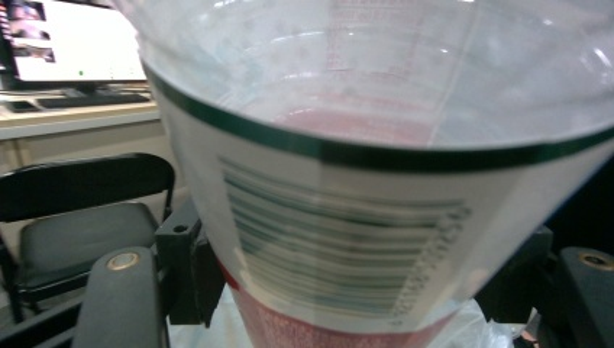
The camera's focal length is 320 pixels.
What's the distance from my viewpoint to point (26, 26)? A rough figure will do. Tell me briefly. Answer: Point (26, 26) has a depth from the camera of 1.3 m.
Can you tell if point (38, 135) is closer to the camera than point (173, 171)? Answer: no
Which of point (41, 35) and point (109, 86) is at the front, depth-wise? Use a full sentence. Answer: In the comparison between point (41, 35) and point (109, 86), the closer to the camera is point (41, 35).
Camera-to-point (91, 151) range? A rough figure will do. Tell me briefly. Answer: Point (91, 151) is at a depth of 1.4 m.
Along the viewing direction, how far away is point (74, 215)? A rough figure will do. Tell me briefly. Answer: The camera's distance to point (74, 215) comes out to 1.1 m.
